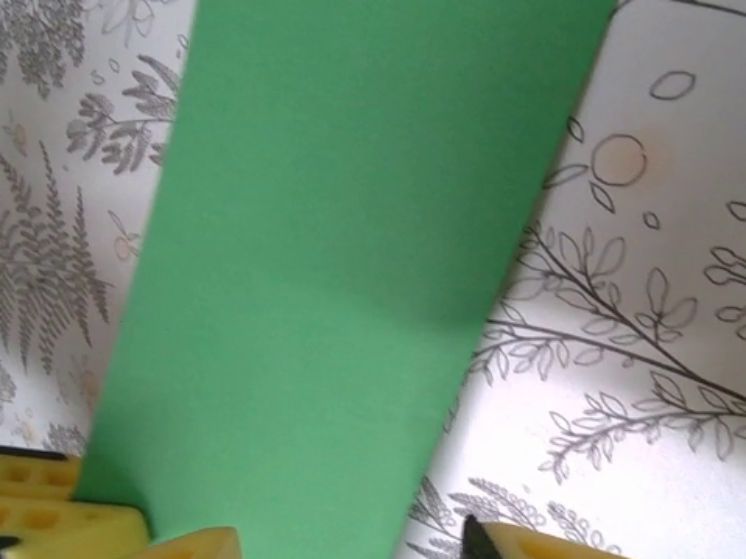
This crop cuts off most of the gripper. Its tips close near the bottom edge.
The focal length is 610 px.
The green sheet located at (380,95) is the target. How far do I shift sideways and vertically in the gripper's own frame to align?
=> Right by 0.6 cm, up by 6.1 cm.
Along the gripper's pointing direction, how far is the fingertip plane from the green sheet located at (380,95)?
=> 6.5 cm.
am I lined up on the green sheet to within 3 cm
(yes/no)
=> No.
